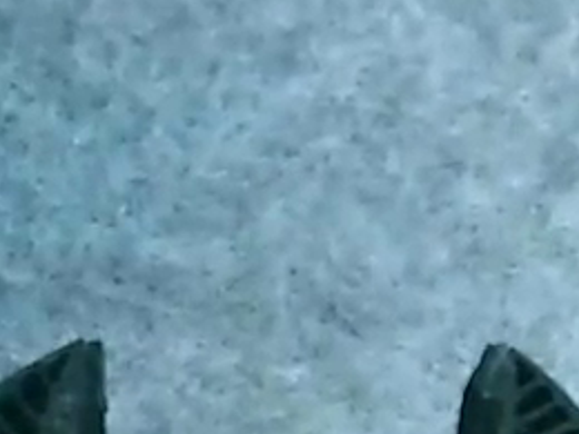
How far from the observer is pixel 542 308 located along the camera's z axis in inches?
5.41

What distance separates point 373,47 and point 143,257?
0.039m

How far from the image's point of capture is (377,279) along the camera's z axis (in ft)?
0.434

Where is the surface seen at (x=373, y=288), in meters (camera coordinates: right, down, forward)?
(0.011, 0.009, 0.133)

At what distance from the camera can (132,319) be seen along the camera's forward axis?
0.127 meters

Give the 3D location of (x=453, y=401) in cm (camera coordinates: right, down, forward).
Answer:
(2.2, 2.5, 13.7)

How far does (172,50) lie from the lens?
0.123m

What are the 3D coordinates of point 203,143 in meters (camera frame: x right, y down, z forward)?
(-0.011, -0.009, 0.125)

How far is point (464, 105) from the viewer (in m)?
0.131

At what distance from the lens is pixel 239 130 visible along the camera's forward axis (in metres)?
0.126

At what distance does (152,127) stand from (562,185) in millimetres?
54

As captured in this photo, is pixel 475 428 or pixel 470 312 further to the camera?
pixel 470 312

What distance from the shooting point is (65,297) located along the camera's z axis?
0.410ft

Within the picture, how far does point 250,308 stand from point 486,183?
0.035 m

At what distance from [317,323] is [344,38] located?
3.7 cm

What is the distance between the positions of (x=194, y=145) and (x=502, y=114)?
0.040 metres

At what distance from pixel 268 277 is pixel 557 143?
0.041m

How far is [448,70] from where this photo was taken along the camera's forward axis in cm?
13.0

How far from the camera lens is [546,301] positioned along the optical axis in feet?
0.451
